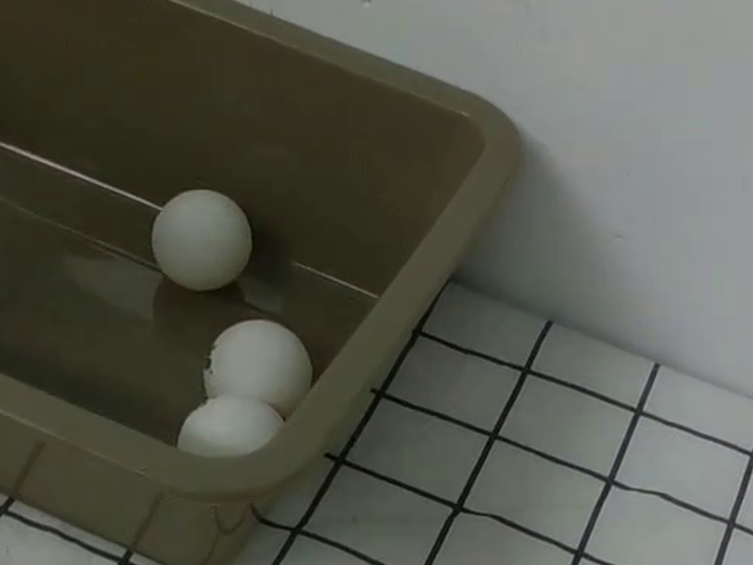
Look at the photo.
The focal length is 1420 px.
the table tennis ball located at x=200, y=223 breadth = 0.04 m
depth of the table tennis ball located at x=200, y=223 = 0.56 m
